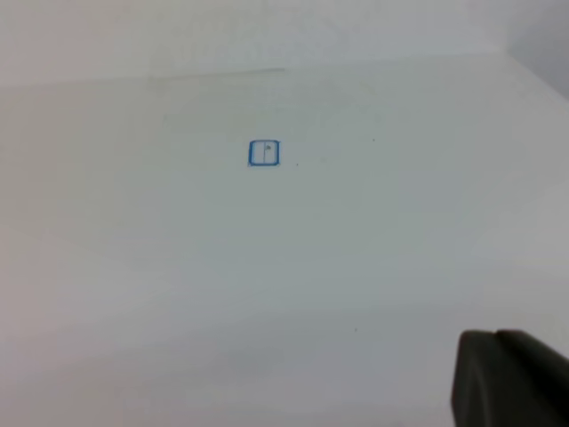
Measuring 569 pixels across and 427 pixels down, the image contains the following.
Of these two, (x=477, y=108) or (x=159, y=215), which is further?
(x=477, y=108)

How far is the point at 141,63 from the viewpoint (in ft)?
1.70

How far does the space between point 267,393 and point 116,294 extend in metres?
0.11

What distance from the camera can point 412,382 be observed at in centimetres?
27.1

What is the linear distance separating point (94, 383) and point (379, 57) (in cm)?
41.4

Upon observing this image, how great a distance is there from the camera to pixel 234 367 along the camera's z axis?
10.91 inches

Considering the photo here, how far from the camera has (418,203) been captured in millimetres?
375

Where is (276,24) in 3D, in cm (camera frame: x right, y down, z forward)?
(0.2, -19.2, 51.1)

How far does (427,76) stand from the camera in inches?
20.36

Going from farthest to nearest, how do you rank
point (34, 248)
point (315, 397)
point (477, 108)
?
point (477, 108), point (34, 248), point (315, 397)

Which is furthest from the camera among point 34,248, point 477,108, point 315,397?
point 477,108

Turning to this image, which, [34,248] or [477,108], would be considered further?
[477,108]

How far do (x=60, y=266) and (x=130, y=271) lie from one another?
42 millimetres

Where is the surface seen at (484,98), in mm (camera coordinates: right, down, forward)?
(185, -116, 482)

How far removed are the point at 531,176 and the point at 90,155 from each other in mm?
329

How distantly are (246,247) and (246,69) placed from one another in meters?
0.25

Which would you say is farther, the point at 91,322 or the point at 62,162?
the point at 62,162

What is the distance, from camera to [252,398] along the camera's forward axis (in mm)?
264

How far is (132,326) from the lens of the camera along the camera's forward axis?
0.967 feet

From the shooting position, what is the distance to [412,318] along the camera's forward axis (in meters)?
0.30

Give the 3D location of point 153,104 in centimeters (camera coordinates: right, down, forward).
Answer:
(-10.7, -11.0, 47.9)

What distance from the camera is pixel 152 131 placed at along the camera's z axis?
1.462 feet

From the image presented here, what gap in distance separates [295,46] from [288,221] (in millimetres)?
237
